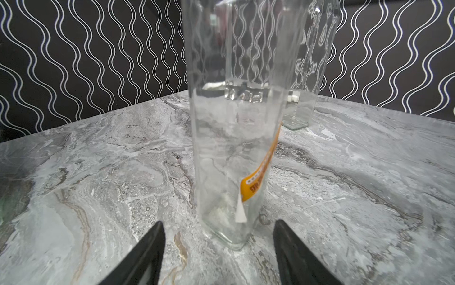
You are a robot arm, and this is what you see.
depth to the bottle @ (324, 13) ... 23.7 cm
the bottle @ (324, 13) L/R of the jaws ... right
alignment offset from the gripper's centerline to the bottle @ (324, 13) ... right: 15.3 cm, up: 13.9 cm
